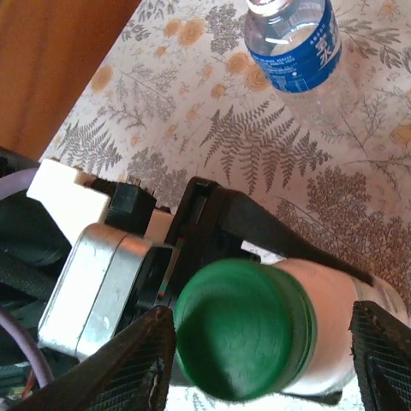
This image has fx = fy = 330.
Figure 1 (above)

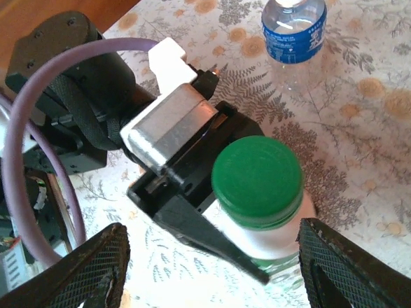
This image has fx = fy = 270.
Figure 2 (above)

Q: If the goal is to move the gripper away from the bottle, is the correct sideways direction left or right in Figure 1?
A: left
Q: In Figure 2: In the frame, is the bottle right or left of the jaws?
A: right
